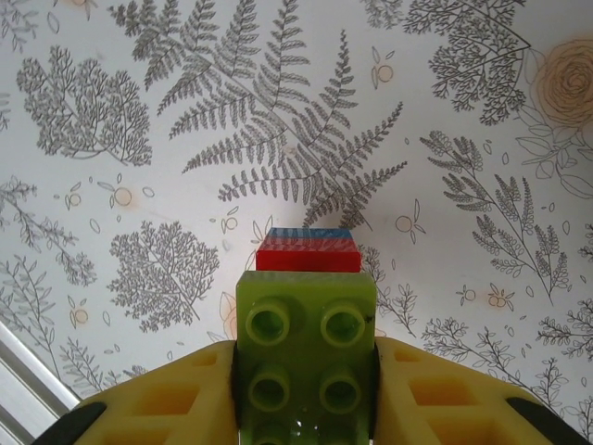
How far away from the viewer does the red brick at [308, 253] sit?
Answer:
10.4 centimeters
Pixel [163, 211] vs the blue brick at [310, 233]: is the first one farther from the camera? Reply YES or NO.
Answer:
YES
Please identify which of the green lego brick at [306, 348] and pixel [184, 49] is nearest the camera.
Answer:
The green lego brick at [306, 348]
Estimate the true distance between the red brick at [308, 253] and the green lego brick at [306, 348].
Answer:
2.9 centimeters
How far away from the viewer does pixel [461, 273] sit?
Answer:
18.6 centimeters
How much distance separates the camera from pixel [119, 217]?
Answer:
18.7 centimeters
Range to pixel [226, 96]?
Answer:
17.6 centimeters
